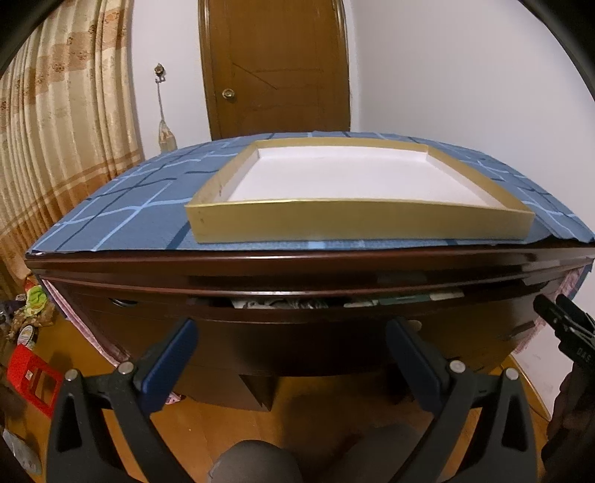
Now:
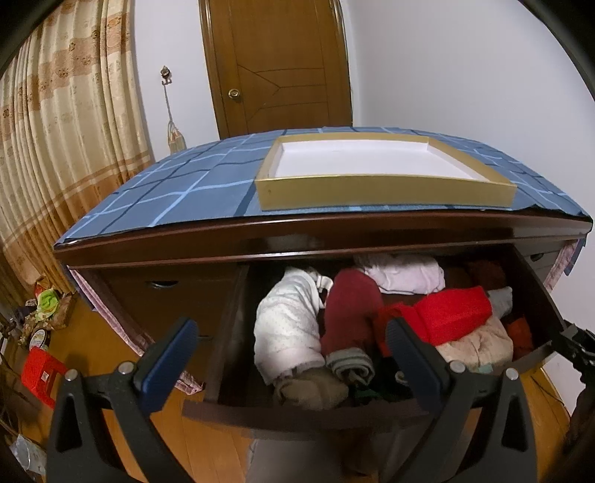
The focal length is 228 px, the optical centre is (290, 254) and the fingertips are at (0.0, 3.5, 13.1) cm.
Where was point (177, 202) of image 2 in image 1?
[127, 220]
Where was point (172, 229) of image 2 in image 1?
[111, 256]
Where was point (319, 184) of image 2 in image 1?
[265, 212]
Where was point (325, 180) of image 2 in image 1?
[272, 206]
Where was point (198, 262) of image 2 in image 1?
[144, 290]
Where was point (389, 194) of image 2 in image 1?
[362, 224]
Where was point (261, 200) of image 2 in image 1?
[195, 230]
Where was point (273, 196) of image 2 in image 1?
[208, 226]
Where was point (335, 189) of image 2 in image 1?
[288, 218]
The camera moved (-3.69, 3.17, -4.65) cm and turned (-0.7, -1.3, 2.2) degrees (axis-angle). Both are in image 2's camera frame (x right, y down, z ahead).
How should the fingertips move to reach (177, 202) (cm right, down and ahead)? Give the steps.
In image 1: (127, 220)
Lens distortion: too large to triangulate
Estimated depth ≈ 26.0 cm
Right of the camera ≈ -14.5 cm
Down from the camera ≈ -6.6 cm
From the fingertips = (right, down, depth) − fingertips = (-14.5, -6.6, 26.0) − (0.0, 3.5, 13.1) = (-14.5, -10.1, 12.9) cm
Between the fingers? no
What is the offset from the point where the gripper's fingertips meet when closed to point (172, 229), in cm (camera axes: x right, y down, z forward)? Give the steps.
In image 1: (111, 256)
Lens distortion: too large to triangulate
Estimated depth ≈ 21.4 cm
Right of the camera ≈ -12.3 cm
Down from the camera ≈ -2.6 cm
From the fingertips = (right, down, depth) − fingertips = (-12.3, -2.6, 21.4) − (0.0, 3.5, 13.1) = (-12.3, -6.1, 8.3) cm
Between the fingers? no
